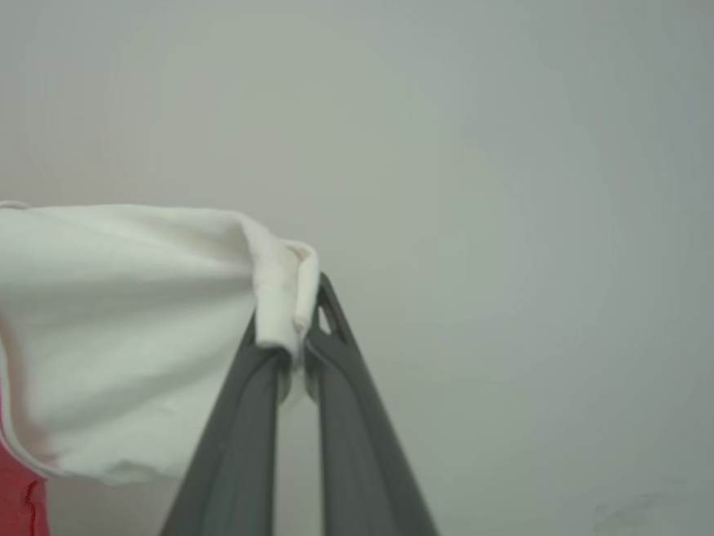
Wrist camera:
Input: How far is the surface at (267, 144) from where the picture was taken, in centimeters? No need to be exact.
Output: approx. 29 cm
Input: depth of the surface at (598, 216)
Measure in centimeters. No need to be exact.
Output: approx. 35 cm
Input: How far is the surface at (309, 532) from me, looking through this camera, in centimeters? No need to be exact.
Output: approx. 41 cm
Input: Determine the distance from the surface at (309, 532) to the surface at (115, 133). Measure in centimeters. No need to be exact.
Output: approx. 42 cm
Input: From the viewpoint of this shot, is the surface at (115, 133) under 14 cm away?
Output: no
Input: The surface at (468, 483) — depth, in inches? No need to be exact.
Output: approx. 17 in
